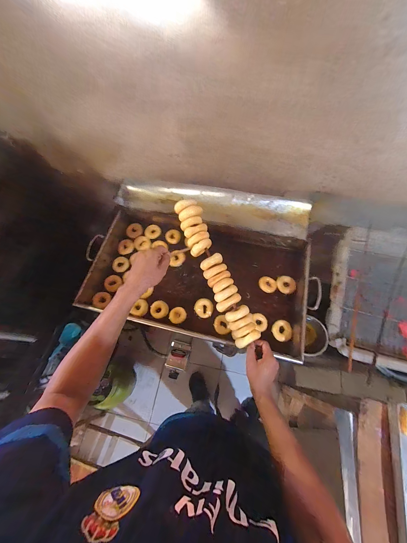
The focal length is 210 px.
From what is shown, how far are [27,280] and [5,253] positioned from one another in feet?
0.394

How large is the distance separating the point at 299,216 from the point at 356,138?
0.982ft

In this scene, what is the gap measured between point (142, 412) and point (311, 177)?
1.629 meters

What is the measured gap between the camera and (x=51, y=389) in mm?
385

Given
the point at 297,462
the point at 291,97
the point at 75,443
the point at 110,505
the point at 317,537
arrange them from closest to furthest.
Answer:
the point at 110,505 → the point at 317,537 → the point at 297,462 → the point at 291,97 → the point at 75,443

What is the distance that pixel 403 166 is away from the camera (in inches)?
25.06

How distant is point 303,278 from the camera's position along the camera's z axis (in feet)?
2.598

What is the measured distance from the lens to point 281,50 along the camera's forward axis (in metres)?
0.448

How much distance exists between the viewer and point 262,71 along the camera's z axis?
48.7 cm

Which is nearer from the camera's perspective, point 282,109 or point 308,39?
point 308,39

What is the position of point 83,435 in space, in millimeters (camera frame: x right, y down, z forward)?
(-766, 1051, 1318)

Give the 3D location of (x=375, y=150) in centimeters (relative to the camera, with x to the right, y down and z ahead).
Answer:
(50.8, -35.8, 61.1)

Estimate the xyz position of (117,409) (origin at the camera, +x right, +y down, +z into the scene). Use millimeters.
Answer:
(-573, 916, 1367)

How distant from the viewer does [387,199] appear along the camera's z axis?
74.3 centimetres

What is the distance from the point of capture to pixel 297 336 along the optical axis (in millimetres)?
729

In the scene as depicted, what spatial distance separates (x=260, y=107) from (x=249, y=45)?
0.417 feet

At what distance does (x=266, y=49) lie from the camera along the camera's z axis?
454 millimetres

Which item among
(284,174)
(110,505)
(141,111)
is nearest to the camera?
(110,505)

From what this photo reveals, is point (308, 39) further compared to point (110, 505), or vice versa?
point (308, 39)

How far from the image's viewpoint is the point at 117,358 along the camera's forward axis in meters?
1.470

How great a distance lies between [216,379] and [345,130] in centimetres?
145.6

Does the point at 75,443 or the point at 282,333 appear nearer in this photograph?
the point at 282,333

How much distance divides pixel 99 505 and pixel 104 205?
1100mm
